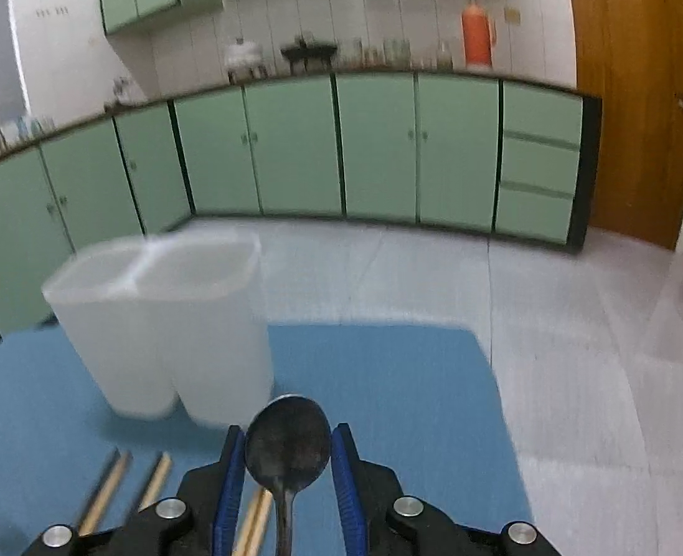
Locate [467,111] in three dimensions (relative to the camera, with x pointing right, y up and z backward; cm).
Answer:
(55.2, 72.4, -147.6)

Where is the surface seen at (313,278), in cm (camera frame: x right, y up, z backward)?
(-10.7, -0.1, -147.2)

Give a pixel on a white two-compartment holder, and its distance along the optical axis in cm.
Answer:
(163, 324), 19.9 cm

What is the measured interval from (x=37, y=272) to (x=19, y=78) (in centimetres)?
119.6

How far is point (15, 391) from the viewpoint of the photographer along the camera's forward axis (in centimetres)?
27.8

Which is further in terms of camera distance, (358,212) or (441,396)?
(358,212)

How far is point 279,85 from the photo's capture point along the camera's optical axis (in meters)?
1.656

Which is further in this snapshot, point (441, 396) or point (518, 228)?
point (518, 228)

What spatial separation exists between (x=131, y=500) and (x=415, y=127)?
1.683 metres

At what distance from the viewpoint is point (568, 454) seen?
0.735 m

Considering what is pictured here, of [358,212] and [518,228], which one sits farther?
[358,212]

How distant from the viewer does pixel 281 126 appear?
69.49 inches

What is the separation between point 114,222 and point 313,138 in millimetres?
1026

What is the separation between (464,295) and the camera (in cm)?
134.0

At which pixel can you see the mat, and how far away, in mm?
(412,386), 288 mm

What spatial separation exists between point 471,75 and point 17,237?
191.9cm

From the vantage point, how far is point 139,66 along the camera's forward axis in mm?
2117

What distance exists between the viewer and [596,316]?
47.46 inches

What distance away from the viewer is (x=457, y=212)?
1723mm
